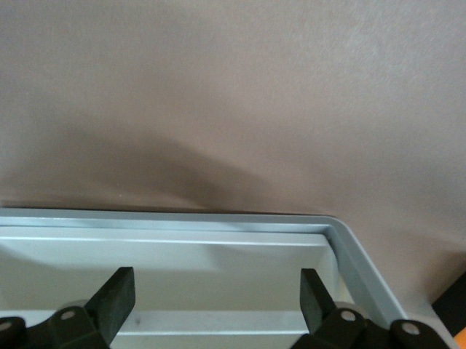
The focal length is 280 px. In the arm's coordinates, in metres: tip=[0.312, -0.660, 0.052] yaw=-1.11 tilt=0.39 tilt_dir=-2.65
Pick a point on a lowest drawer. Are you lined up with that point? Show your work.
Lowest drawer: at (218, 220)
Where the gripper would land: (217, 284)
Offset right in the image ≈ -0.001 m
Offset up in the image ≈ 0.009 m
Image right, in the arm's axes = (cos(yaw), sin(yaw)) = (cos(-1.11), sin(-1.11)) = (0.445, -0.896)
Image up, in the arm's axes = (-sin(yaw), cos(yaw)) = (0.896, 0.445)
Move = offset right × image right + offset up × image up = -0.001 × (0.445, -0.896) + 0.009 × (0.896, 0.445) = (0.008, 0.005) m
Target = tip + move = (0.312, -0.660) + (0.008, 0.005) = (0.320, -0.655) m
Length of the move = √(0.008² + 0.005²) = 0.009 m
Lined up (within 0.02 m)? 0.009 < 0.02, so yes
